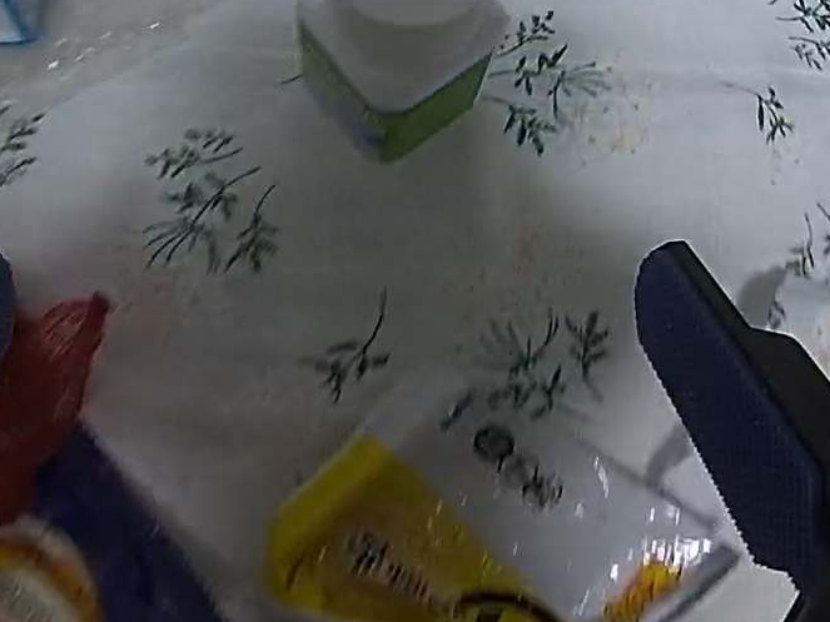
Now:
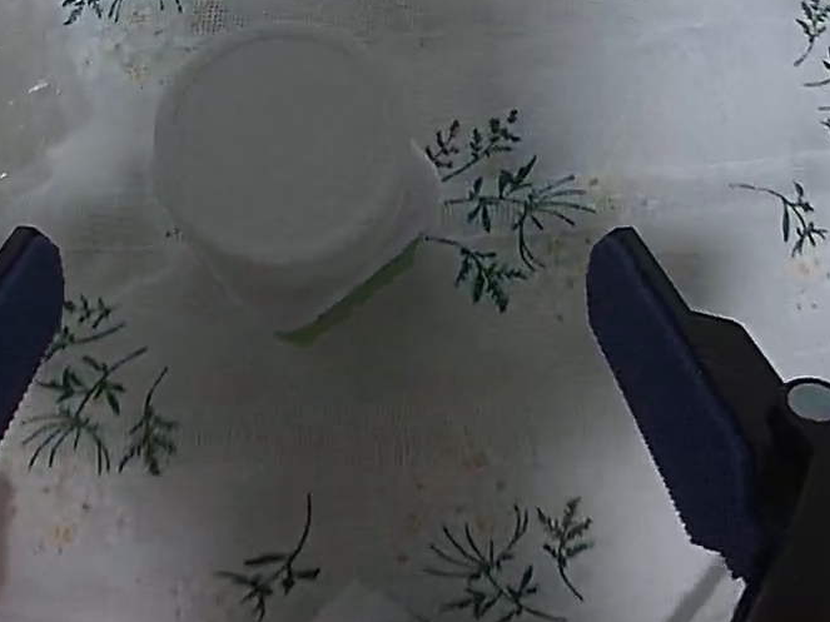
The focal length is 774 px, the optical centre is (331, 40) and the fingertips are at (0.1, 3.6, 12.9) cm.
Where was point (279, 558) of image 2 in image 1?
[356, 346]
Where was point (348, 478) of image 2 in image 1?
[416, 279]
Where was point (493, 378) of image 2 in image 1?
[532, 205]
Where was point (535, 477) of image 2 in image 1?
[565, 285]
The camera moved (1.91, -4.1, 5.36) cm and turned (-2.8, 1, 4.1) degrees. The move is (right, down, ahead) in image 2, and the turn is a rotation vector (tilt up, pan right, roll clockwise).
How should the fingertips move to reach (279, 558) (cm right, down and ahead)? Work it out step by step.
Match in image 1: (356, 346)
Lens distortion: too large to triangulate
Estimated depth ≈ 13.5 cm
Right of the camera ≈ -1.1 cm
Down from the camera ≈ 10.8 cm
Offset = (right, down, depth) − fingertips = (-1.1, 10.8, 13.5) − (0.1, 3.6, 12.9) = (-1.2, 7.2, 0.6) cm
Would the fingertips close on that exact spot? no
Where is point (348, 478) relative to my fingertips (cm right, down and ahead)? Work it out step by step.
Match in image 1: (416, 279)
Lens distortion: too large to triangulate
Estimated depth ≈ 14.3 cm
Right of the camera ≈ 0.3 cm
Down from the camera ≈ 9.1 cm
Offset = (right, down, depth) − fingertips = (0.3, 9.1, 14.3) − (0.1, 3.6, 12.9) = (0.2, 5.5, 1.4) cm
Would the fingertips close on that exact spot? no
